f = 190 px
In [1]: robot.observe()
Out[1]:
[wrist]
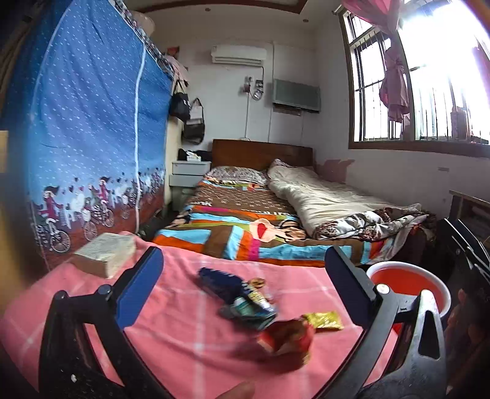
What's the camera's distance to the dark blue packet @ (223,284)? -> The range from the camera to the dark blue packet @ (223,284) is 257mm.
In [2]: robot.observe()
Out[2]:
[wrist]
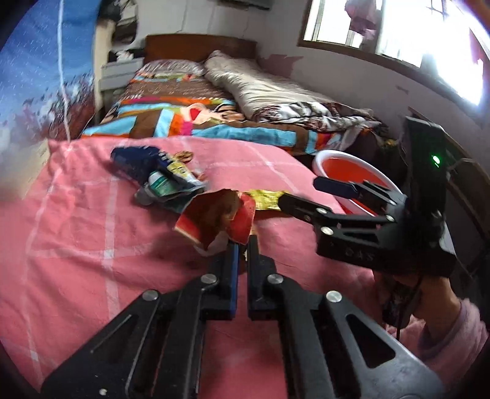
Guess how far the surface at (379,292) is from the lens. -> The surface at (379,292) appears at a camera distance of 132mm.
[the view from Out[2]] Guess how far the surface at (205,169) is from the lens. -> The z-distance from the camera to the surface at (205,169) is 230mm.
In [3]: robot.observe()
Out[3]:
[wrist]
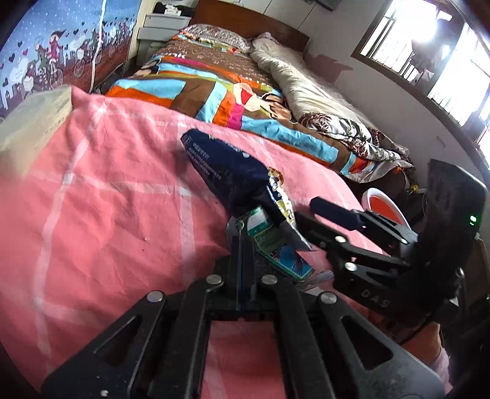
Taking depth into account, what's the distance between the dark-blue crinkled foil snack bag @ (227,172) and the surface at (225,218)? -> Taking depth into account, the dark-blue crinkled foil snack bag @ (227,172) and the surface at (225,218) are 36mm apart.
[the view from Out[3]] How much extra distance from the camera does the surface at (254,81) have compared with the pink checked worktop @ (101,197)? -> Subtracting the depth of the pink checked worktop @ (101,197) from that of the surface at (254,81) gives 721mm.
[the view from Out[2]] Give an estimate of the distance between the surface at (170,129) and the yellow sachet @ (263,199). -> Straight-line distance, the surface at (170,129) to the yellow sachet @ (263,199): 458mm.
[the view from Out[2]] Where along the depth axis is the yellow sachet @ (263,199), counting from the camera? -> The depth of the yellow sachet @ (263,199) is 185mm.
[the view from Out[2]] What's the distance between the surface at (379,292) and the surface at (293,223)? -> A string stretched from the surface at (379,292) to the surface at (293,223) would measure 121mm.
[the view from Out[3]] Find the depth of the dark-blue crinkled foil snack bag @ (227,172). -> The camera's distance to the dark-blue crinkled foil snack bag @ (227,172) comes out to 143mm.
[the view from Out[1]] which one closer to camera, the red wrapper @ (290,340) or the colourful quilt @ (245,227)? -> Depth-wise, of the red wrapper @ (290,340) and the colourful quilt @ (245,227), the nearer is the red wrapper.
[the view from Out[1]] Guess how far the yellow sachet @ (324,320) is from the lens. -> The yellow sachet @ (324,320) appears at a camera distance of 195mm.
